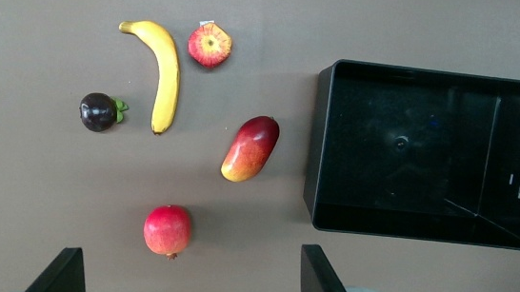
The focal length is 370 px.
From the camera's view, which side of the gripper, left or right, is the same side the banana located at (164, 72) is on?
left
Counting pixel columns from the left edge, does the banana located at (164, 72) come before the middle column?
yes
